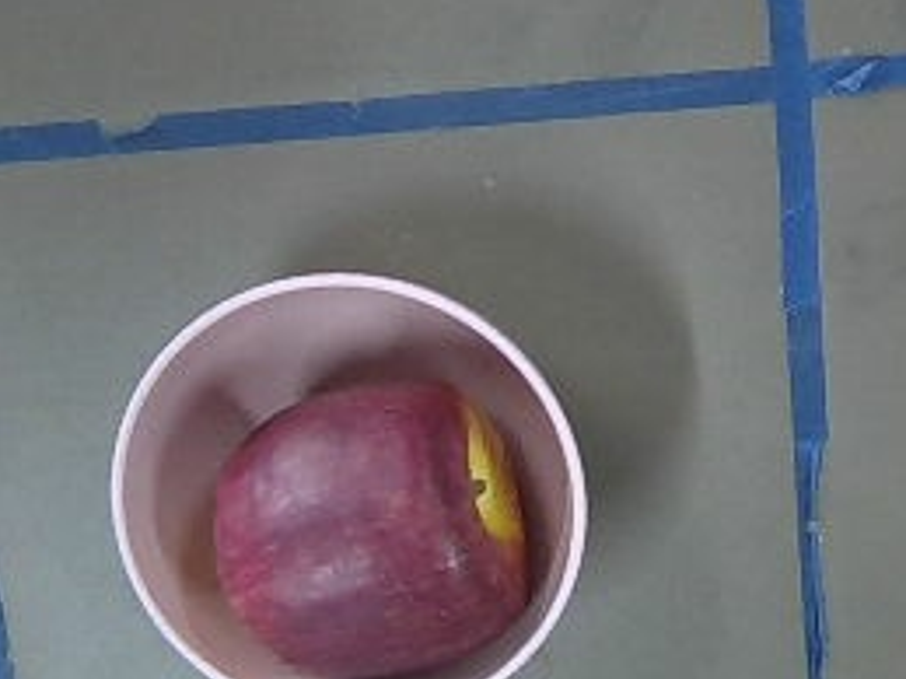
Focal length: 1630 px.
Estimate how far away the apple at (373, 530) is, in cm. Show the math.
True size ≈ 7.6 cm
Edges: (219, 553), (520, 510)
Apparent size = √((520 - 219)² + (553 - 510)²) = 304 px
Distance = focal length · true size / apparent size = 1630 · 7.6 / 304 = 40.8 cm
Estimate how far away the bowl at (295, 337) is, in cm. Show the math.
True size ≈ 11.9 cm
Edges: (113, 500), (585, 500)
Apparent size = 585 - 113 = 472 px
Distance = focal length · true size / apparent size = 1630 · 11.9 / 472 = 41.1 cm
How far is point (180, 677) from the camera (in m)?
0.478
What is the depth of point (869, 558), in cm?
46.3
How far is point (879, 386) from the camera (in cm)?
45.2
